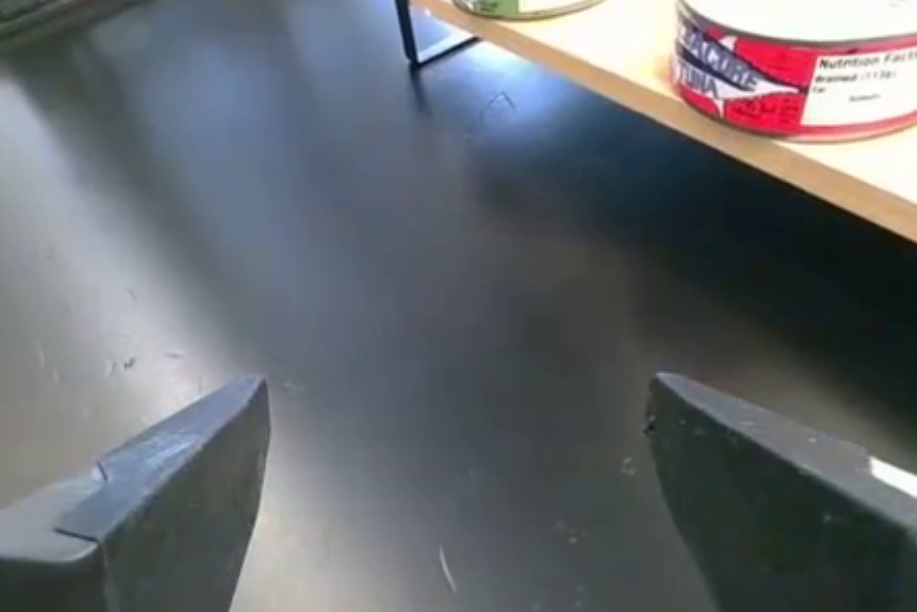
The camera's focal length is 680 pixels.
[request] does the gripper need to shift right to line up with the red-sided tin @ [837, 25]
A) Yes B) No
[reply] A)
